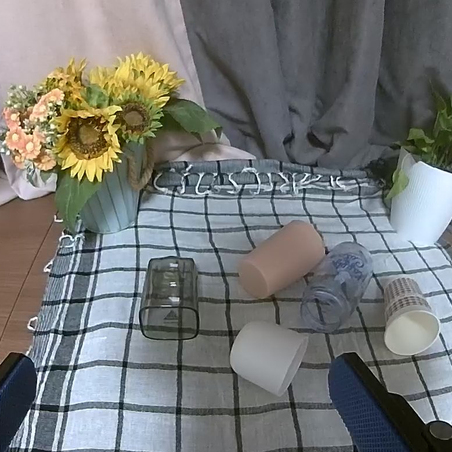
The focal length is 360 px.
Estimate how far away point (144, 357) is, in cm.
39.3
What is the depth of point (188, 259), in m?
0.448
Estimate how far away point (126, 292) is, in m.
0.472
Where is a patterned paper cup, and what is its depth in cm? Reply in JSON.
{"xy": [409, 317], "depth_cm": 34.5}
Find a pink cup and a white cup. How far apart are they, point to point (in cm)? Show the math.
Pink cup: at (280, 258), depth ≈ 44.1 cm
White cup: at (267, 357), depth ≈ 32.4 cm
Gap across the image ≈ 10.2 cm
Depth gap = 44.1 - 32.4 = 11.7 cm
Total distance = √(gap across the image² + depth gap²) = √(10.2² + 11.7²) = 15.5 cm
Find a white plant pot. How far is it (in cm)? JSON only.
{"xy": [427, 200], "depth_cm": 48.1}
